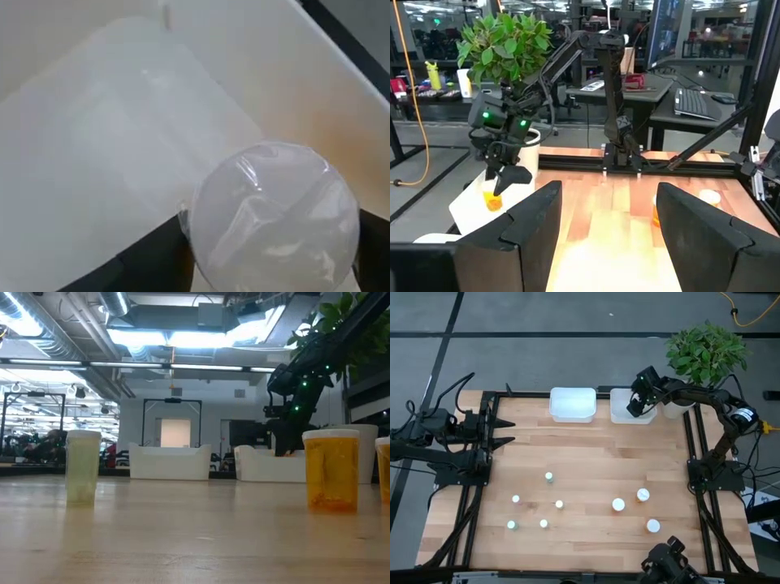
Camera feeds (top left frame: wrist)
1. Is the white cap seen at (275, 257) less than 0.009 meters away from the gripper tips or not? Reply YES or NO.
NO
